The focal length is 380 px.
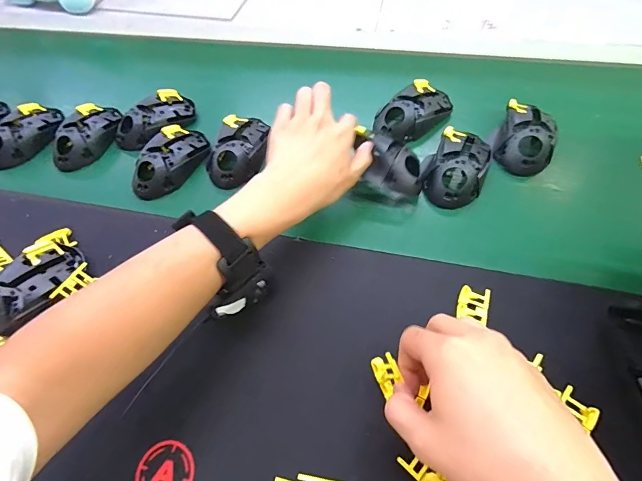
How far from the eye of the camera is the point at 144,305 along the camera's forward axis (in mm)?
260

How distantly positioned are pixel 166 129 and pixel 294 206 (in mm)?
272

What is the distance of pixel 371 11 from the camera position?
680 mm

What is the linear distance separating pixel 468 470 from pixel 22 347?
26.9 cm

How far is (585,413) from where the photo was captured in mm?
306

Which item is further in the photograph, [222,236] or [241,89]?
[241,89]

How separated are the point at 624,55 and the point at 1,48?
115.7 cm

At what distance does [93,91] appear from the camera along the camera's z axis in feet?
2.661

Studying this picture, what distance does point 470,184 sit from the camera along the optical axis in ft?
1.395

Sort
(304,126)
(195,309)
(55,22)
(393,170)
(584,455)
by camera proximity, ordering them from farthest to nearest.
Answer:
(55,22), (393,170), (304,126), (195,309), (584,455)

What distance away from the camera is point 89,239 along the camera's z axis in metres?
0.429

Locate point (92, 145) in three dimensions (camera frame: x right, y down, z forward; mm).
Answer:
(-315, -132, 505)

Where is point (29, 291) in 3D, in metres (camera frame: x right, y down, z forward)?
(-0.290, 0.051, 0.365)

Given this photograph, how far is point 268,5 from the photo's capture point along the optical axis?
2.302 ft

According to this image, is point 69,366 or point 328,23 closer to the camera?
point 69,366

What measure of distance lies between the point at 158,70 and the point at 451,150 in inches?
25.38

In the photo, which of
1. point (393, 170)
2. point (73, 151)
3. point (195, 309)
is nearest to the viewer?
point (195, 309)

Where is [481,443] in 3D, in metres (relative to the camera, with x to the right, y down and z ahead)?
(0.084, 0.107, 0.204)

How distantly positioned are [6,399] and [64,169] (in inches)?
15.09

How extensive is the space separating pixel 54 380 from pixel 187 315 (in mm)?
91

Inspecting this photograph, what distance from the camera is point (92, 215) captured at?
448mm

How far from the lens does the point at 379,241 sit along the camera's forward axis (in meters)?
0.427

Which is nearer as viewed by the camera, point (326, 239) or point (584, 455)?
point (584, 455)
